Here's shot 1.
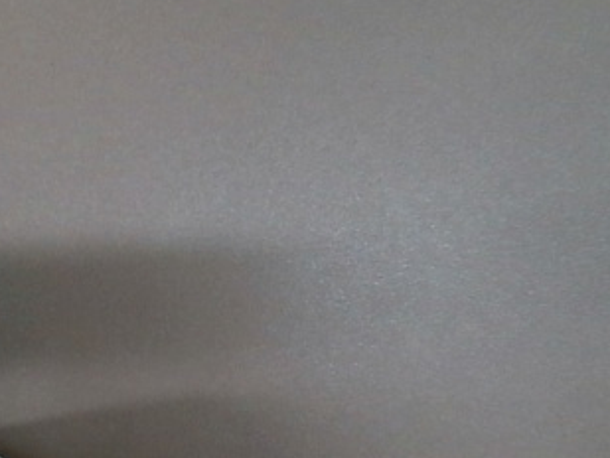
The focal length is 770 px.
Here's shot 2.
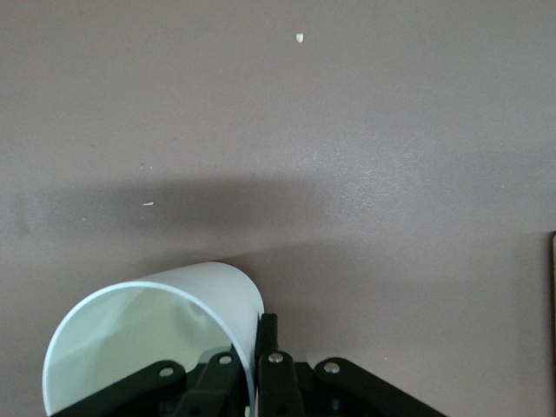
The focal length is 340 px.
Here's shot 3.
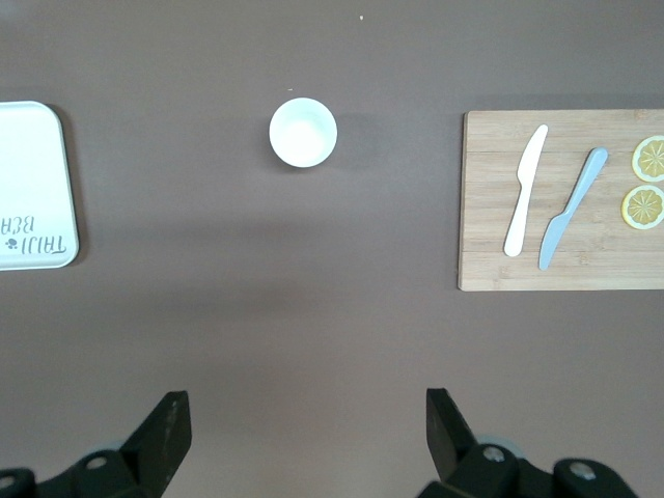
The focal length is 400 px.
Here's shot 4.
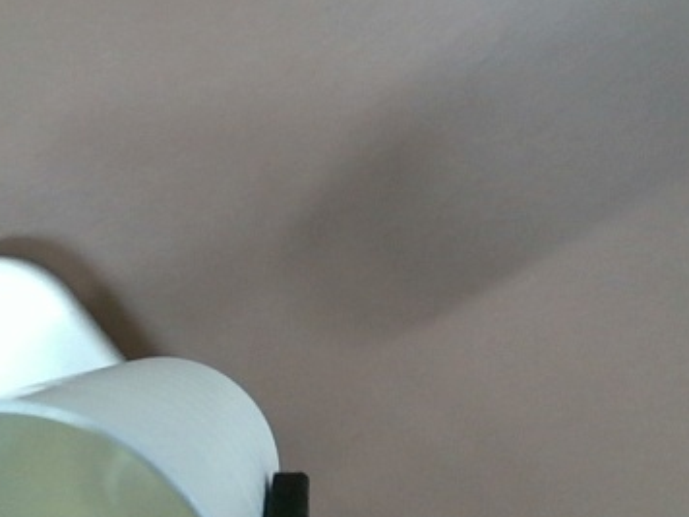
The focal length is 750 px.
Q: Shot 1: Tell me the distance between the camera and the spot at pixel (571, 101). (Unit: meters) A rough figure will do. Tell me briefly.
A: Somewhere near 0.21 m.
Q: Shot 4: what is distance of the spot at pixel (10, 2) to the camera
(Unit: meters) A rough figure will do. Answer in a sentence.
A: The camera is 0.25 m from the spot at pixel (10, 2).
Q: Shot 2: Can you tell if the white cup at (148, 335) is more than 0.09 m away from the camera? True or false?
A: true
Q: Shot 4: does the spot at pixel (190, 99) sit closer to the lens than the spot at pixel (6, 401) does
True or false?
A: false
